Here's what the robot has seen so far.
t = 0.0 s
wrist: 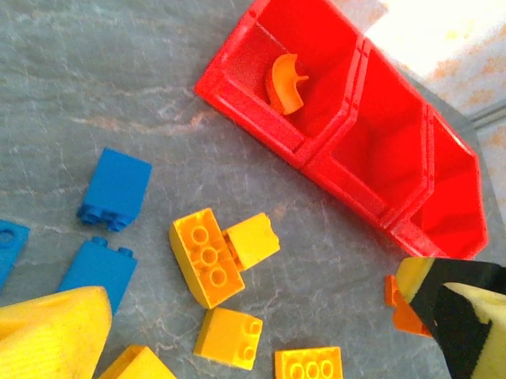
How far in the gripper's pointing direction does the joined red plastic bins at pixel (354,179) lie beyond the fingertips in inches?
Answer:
8.9 in
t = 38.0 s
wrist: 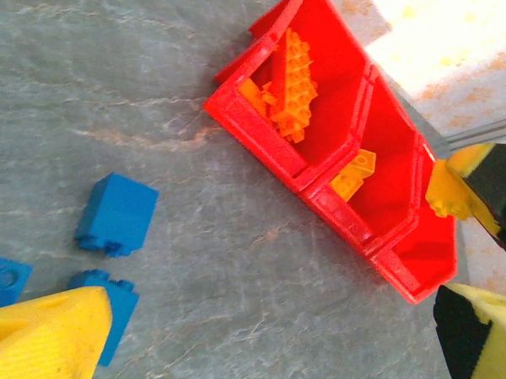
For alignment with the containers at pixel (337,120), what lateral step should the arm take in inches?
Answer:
Right 2.6 in
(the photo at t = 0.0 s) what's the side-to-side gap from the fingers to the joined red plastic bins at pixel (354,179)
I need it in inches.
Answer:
Right 3.3 in
